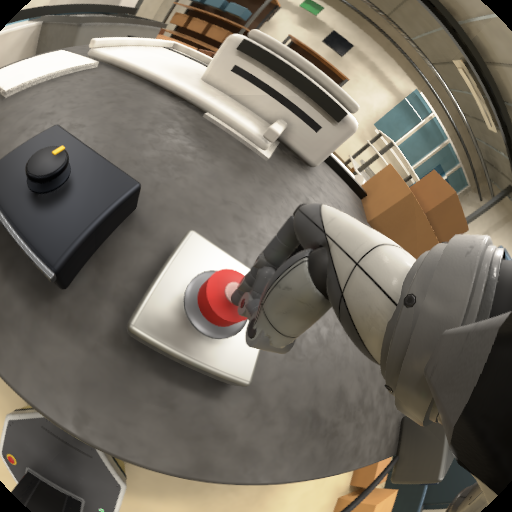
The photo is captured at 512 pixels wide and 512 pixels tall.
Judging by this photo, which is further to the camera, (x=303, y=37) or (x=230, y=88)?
(x=303, y=37)

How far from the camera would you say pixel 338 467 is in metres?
0.22

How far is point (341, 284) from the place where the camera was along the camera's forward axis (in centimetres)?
6.8

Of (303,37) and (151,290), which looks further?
(303,37)

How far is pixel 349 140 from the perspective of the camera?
4930mm

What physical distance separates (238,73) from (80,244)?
29.00 inches

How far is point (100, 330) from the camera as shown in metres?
0.17

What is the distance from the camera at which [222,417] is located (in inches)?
7.77

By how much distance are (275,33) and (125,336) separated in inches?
263.68

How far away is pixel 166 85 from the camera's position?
444 millimetres

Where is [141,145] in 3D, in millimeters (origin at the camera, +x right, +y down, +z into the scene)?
(-224, -216, 318)

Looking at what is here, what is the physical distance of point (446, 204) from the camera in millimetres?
687

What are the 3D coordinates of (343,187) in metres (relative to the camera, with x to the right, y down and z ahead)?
(0.444, -0.347, 0.937)

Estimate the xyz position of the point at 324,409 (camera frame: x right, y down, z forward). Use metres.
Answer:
(0.123, 0.275, 0.281)

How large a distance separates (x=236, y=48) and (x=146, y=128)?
1.501 ft

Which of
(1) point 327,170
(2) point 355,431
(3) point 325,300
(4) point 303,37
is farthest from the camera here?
(4) point 303,37

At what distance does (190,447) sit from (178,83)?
0.83 metres

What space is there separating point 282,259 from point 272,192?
378 millimetres

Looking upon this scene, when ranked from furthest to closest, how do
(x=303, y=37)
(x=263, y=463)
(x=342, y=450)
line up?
(x=303, y=37), (x=342, y=450), (x=263, y=463)

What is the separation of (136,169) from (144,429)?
377mm

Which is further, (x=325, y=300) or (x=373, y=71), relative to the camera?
(x=373, y=71)

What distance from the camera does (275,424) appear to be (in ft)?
0.74

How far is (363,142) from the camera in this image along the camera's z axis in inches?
189.79
